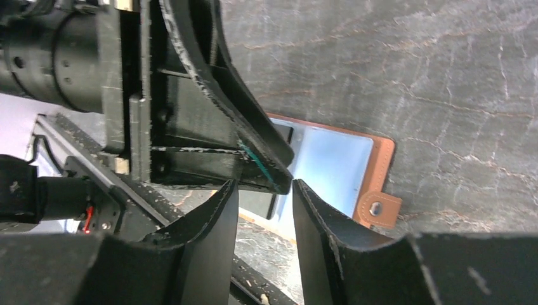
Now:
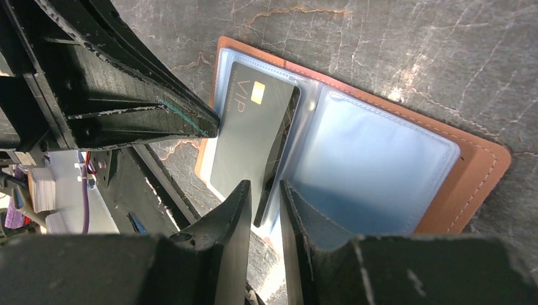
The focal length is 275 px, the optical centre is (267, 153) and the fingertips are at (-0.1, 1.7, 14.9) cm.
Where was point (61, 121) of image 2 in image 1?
[144, 150]
